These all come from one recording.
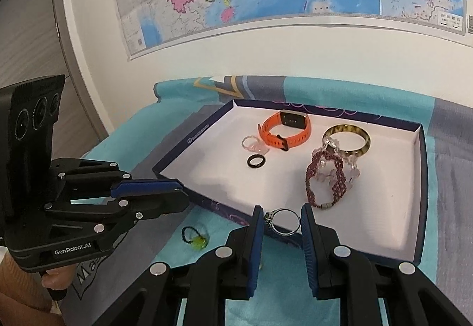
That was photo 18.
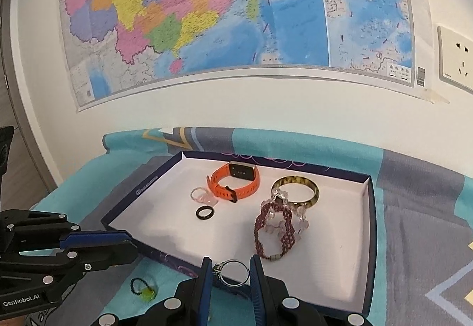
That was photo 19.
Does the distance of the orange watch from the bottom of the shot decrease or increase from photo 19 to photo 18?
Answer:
increase
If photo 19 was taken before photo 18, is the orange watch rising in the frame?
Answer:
yes
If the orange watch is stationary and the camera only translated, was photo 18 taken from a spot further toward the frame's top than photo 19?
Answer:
no
